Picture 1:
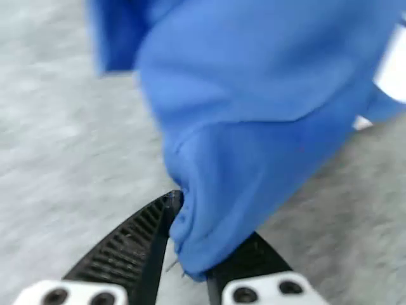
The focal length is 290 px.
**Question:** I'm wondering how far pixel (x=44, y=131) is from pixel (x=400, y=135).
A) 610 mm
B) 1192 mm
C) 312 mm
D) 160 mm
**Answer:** D

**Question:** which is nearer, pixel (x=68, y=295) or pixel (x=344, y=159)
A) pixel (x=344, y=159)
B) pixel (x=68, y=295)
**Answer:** B

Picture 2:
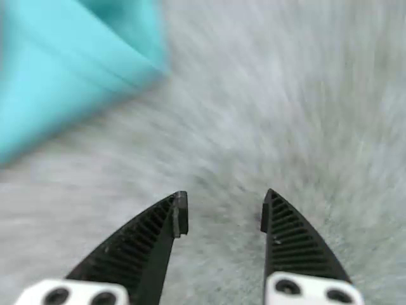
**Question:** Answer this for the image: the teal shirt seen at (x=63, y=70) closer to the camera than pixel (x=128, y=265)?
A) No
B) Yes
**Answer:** A

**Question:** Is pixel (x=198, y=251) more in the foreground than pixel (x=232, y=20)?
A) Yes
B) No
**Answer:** B

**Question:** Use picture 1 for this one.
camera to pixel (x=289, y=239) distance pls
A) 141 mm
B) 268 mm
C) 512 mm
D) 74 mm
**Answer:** A

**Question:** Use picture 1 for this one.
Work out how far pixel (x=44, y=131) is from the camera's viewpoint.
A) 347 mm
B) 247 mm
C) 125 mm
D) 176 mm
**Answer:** C

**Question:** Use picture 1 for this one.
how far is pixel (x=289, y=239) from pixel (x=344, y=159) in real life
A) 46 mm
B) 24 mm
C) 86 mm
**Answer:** A

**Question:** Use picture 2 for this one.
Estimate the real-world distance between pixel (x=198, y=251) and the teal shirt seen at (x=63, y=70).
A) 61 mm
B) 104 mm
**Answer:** B

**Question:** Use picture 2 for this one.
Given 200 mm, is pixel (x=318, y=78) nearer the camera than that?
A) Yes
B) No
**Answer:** A

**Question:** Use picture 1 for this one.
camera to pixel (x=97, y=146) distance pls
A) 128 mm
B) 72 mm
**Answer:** A

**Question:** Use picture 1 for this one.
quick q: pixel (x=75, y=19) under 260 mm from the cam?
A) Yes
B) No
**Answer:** A

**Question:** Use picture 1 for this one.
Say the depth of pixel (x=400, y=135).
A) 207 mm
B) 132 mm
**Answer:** B

